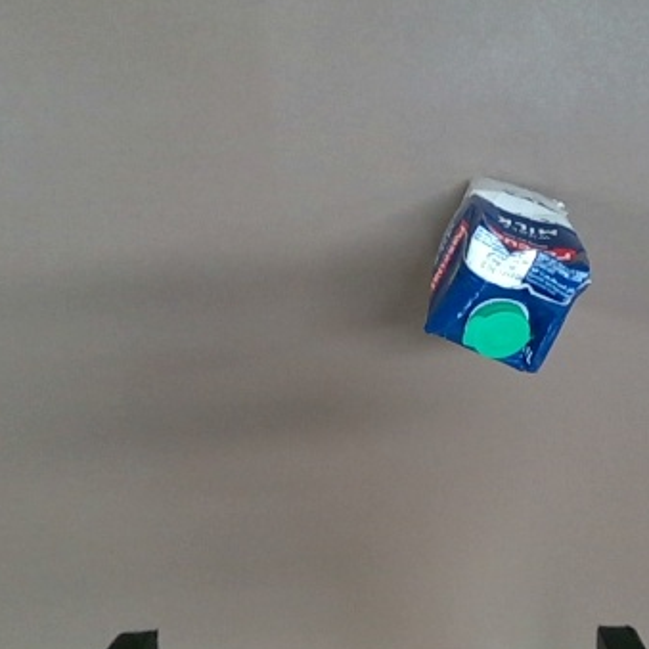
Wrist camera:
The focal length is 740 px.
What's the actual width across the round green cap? ~1.3 in
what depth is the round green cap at ~14.9 in
